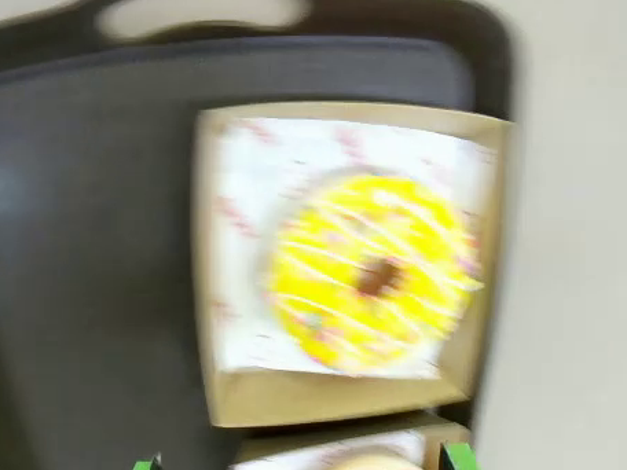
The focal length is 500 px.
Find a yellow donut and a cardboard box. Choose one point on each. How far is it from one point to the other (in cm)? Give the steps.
Yellow donut: at (371, 282), depth ≈ 22.9 cm
Cardboard box: at (246, 399), depth ≈ 24.7 cm
Offset across the image ≈ 8.4 cm
Depth offset = 24.7 − 22.9 = 1.8 cm
Total distance = √(offset across the image² + depth offset²) = √(8.4² + 1.8²) = 8.6 cm
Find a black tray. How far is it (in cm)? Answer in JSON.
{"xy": [54, 128], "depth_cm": 20.2}
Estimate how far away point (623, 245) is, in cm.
29.4
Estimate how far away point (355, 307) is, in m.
0.232
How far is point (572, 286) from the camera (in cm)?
29.8
